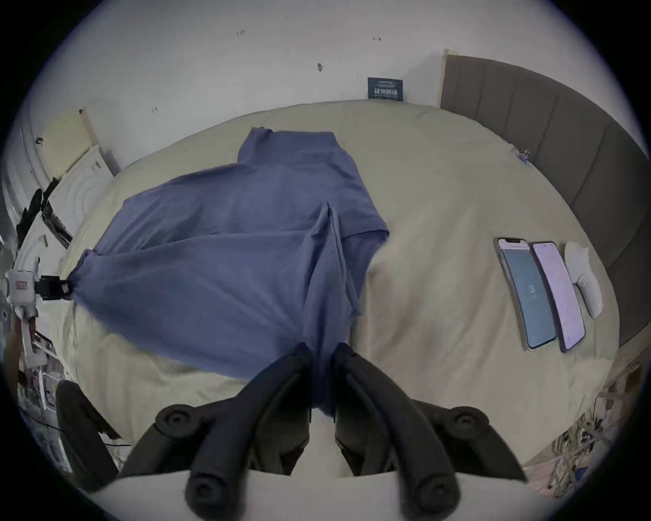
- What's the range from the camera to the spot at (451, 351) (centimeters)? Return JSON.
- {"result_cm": 13.3}
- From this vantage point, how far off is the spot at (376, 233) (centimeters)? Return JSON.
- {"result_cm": 19.7}
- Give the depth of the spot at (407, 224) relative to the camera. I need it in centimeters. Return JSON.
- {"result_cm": 20.7}
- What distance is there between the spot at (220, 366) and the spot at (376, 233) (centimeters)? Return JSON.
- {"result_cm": 20.5}
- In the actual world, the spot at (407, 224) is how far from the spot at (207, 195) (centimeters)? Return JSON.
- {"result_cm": 29.6}
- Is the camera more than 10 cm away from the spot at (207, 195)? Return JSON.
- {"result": true}
